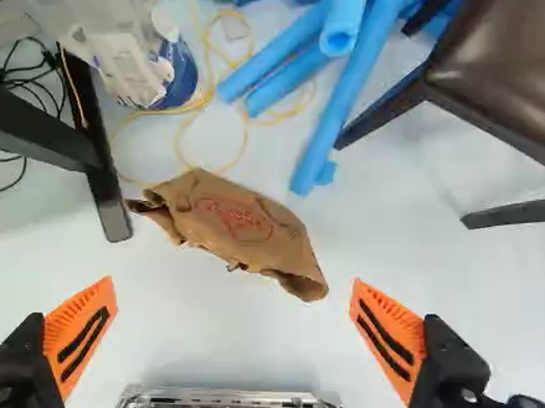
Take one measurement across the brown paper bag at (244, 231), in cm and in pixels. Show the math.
Physical span ≈ 32.8 cm
Opposite edges: (154, 187), (319, 268)
Apparent span = √((319 − 154)² + (268 − 187)²) = 184 px
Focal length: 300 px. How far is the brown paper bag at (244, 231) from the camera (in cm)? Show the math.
Depth = focal length × physical span ÷ apparent span = 300 × 32.8 ÷ 184 = 53.5 cm
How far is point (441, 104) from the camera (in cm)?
44.3
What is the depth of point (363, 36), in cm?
64.3
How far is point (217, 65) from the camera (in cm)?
81.4
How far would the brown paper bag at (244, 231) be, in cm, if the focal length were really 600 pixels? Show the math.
Depth = focal length × physical span ÷ apparent span = 600 × 32.8 ÷ 184 = 107.0 cm
